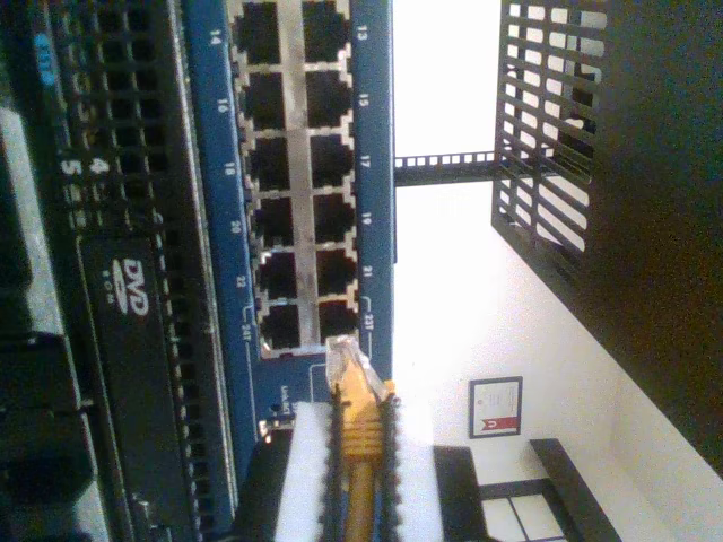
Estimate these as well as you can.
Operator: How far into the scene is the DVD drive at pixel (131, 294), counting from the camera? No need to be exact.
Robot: 6 inches.
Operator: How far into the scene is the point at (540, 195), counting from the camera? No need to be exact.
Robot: 21 inches.
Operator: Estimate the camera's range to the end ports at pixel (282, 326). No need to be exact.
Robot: 7 inches.
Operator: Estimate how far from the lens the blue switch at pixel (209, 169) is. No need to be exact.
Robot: 6 inches.
